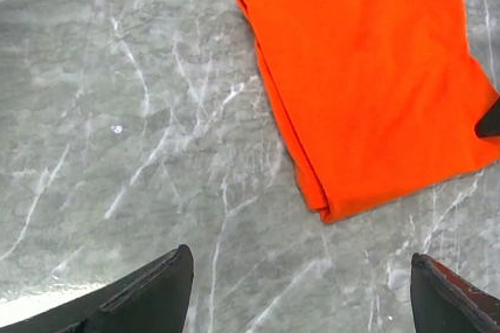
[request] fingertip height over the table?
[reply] The fingertips are 19.4 centimeters off the table.
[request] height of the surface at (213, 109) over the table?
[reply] Relative to the table, the height of the surface at (213, 109) is 0.0 centimeters.
